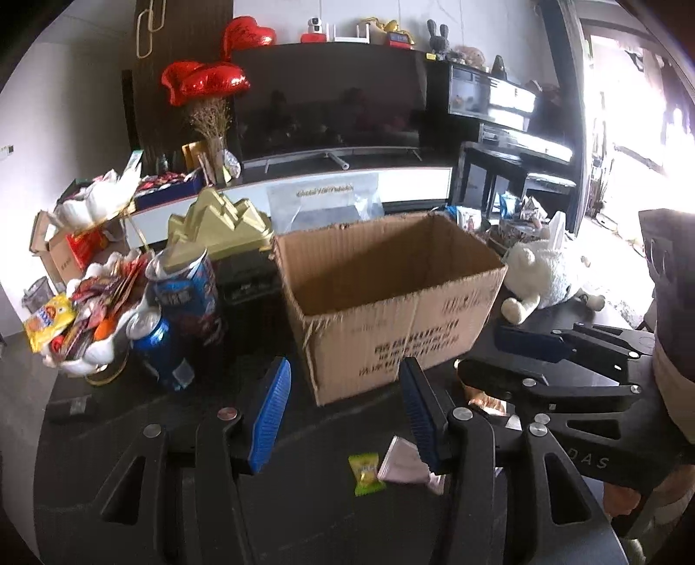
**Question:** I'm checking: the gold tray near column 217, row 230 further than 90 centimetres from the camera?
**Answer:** No

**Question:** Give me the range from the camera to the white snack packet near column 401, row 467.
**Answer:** 22.2 centimetres

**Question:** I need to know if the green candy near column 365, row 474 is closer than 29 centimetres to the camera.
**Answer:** Yes

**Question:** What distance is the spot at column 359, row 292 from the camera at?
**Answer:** 39.8 centimetres

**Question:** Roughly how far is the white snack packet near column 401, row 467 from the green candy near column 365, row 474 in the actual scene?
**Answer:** 3.6 centimetres

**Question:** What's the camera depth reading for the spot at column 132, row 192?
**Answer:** 32.3 centimetres

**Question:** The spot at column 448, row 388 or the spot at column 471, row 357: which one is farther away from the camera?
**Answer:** The spot at column 448, row 388

